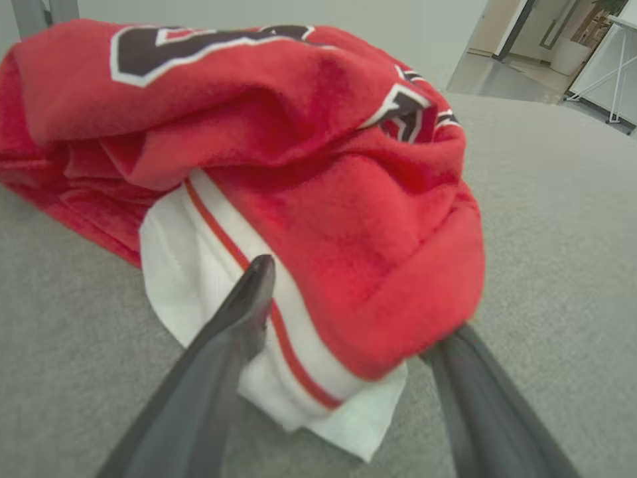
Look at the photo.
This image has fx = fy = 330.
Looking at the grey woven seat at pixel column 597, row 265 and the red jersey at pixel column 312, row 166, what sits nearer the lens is the red jersey.
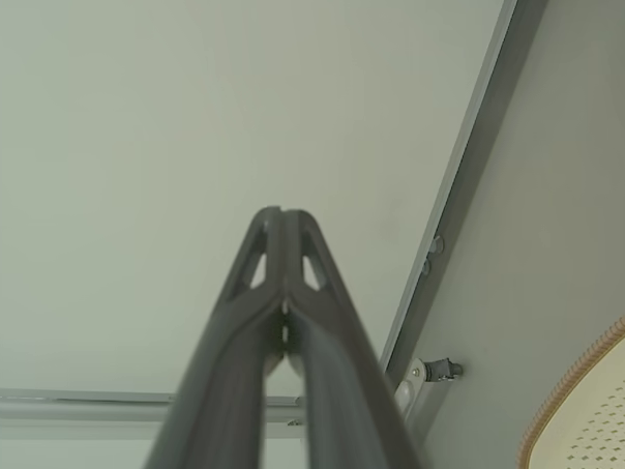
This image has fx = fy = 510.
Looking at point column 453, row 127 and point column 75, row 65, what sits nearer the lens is point column 75, row 65.
